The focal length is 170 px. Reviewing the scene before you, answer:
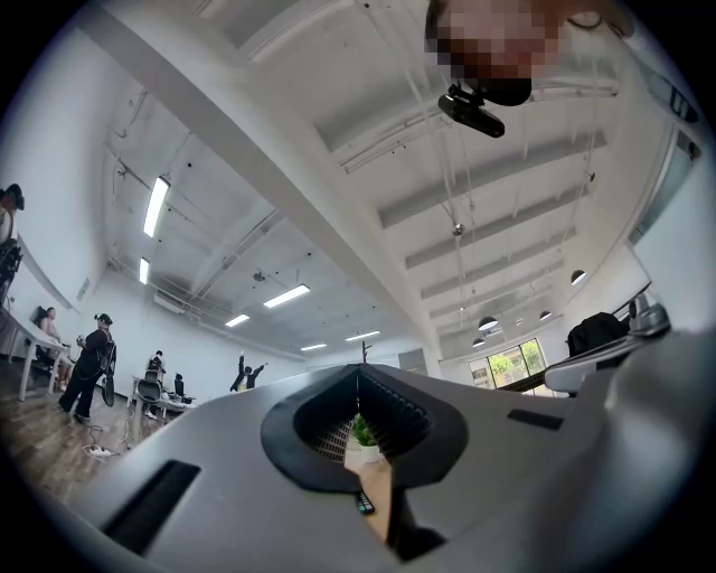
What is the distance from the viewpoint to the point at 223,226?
2.514m

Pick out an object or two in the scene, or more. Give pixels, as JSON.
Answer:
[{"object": "calculator", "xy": [364, 503]}]

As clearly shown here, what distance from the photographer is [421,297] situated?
5.039 metres

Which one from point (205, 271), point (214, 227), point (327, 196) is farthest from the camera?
point (205, 271)

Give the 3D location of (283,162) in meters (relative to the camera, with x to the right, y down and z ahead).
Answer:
(-0.451, -0.763, 0.883)

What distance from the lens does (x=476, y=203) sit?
2.743 metres

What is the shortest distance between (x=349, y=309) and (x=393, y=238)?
297.5cm

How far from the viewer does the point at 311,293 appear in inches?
184.51

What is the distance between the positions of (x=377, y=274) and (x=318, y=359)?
262.22 inches

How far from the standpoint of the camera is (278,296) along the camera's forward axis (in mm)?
3183

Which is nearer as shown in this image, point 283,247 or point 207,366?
point 283,247

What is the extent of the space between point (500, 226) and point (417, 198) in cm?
228.1

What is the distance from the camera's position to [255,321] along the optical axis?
5.948 metres

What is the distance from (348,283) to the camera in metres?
4.439

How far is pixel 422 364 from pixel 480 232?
4.429 meters

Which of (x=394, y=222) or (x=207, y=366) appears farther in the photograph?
(x=207, y=366)

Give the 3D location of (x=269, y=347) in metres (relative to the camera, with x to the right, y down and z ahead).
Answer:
(-3.422, 2.507, 6.064)

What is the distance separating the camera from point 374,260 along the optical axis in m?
1.878
